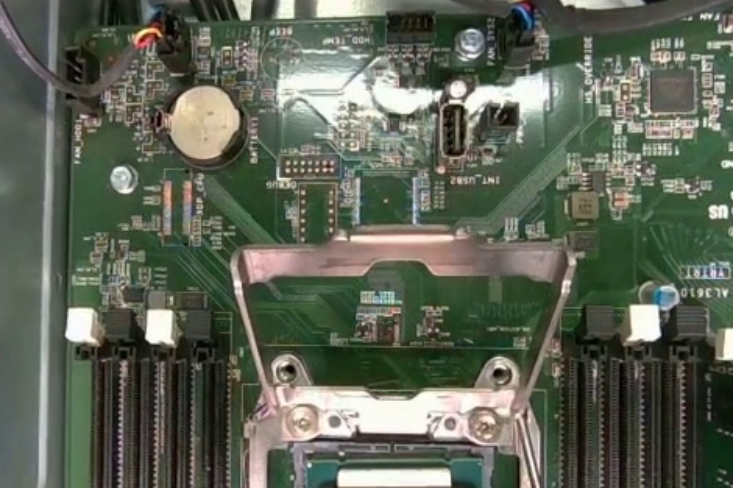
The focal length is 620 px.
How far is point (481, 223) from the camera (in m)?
0.162
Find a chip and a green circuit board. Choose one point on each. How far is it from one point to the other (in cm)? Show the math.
Chip: pixel (674, 84), depth: about 15.9 cm
Green circuit board: pixel (626, 159), depth: about 16.0 cm
Offset across the image: about 2.3 cm
Depth offset = 16.0 - 15.9 = 0.1 cm
Distance = sqrt(offset across the image^2 + depth offset^2) = sqrt(2.3^2 + 0.1^2) = 2.3 cm
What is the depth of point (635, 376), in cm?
15.3
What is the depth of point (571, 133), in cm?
16.1
